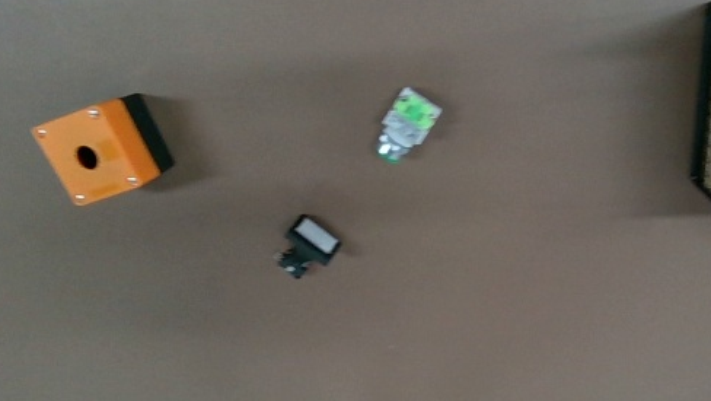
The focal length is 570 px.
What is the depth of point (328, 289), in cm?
59.9
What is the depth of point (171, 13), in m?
0.50
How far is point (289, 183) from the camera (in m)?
0.56
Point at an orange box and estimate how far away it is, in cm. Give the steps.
Pixel: (104, 149)
Edge pixels: (84, 109), (124, 191)
Span in the image = sqrt((124 - 84)**2 + (191 - 109)**2) = 91 px
Physical span ~ 7.5 cm
Distance from the camera = focal length * physical span / span in the image = 570 * 7.5 / 91 = 47.0 cm
